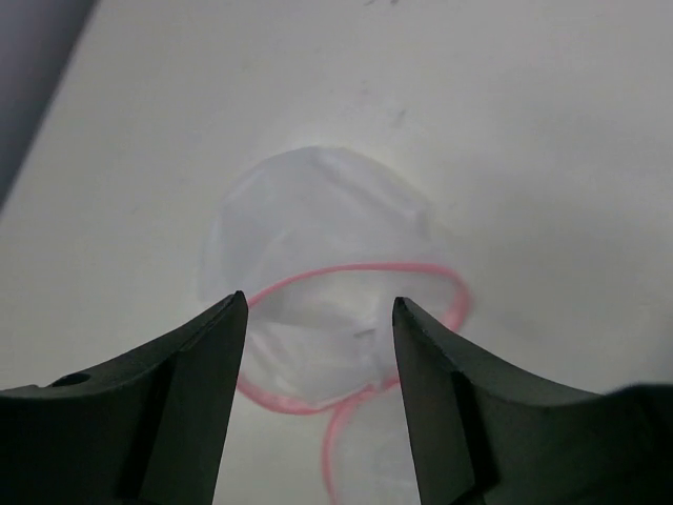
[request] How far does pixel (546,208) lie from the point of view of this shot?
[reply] roughly 13 in
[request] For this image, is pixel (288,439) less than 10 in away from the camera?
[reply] no
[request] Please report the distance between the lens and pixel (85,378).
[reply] roughly 3 in
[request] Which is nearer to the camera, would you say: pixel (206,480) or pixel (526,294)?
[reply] pixel (206,480)
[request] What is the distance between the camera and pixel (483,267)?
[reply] roughly 13 in
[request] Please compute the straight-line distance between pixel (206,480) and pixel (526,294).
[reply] roughly 11 in
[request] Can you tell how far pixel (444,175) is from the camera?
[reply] roughly 13 in
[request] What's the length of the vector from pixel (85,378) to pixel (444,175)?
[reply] roughly 12 in
